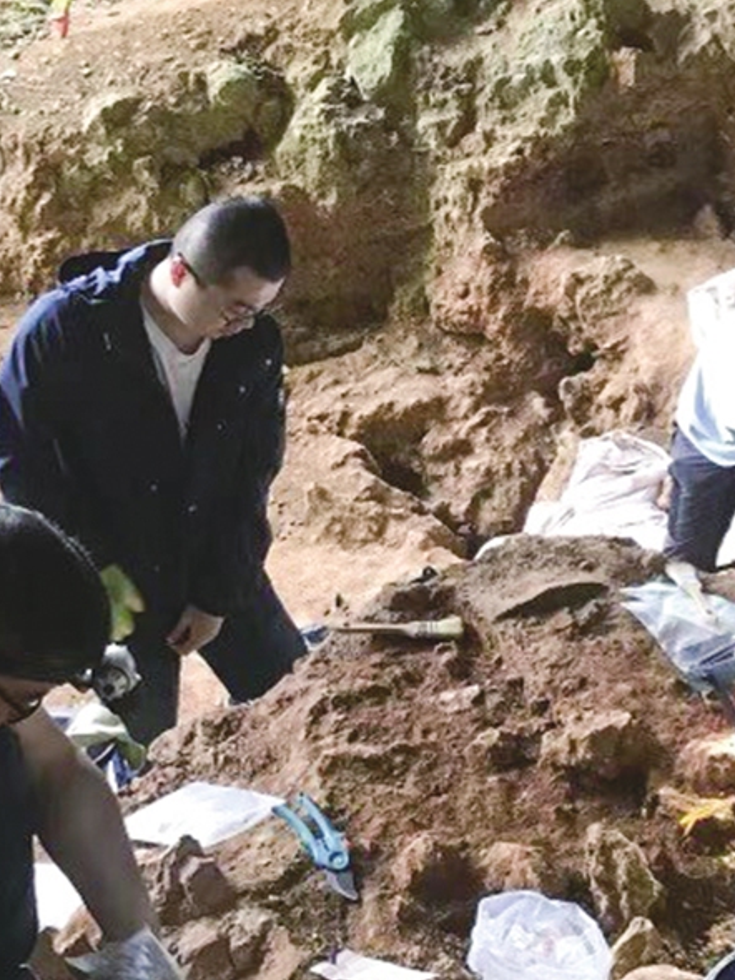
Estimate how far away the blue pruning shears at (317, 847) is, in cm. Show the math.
Opposite edges: (283, 800), (358, 899)
Actual size parallel to the image plane ≈ 25.1 cm
Size in pixels = √((358 - 283)² + (899 - 800)²) = 124 px
Focal length ≈ 1550 px
Distance = focal length · actual size / size in pixels = 1550 · 25.1 / 124 = 313.8 cm
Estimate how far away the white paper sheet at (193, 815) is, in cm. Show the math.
Opposite edges: (132, 812), (270, 818)
Actual size parallel to the image plane ≈ 30.0 cm
Size in pixels = √((270 - 132)² + (818 - 812)²) = 138 px
Distance = focal length · actual size / size in pixels = 1550 · 30.0 / 138 = 337.0 cm
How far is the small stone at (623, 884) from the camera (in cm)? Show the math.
Opposite edges: (591, 824), (638, 919)
Actual size parallel to the image plane ≈ 20.4 cm
Size in pixels = √((638 - 591)² + (919 - 824)²) = 106 px
Distance = focal length · actual size / size in pixels = 1550 · 20.4 / 106 = 298.3 cm
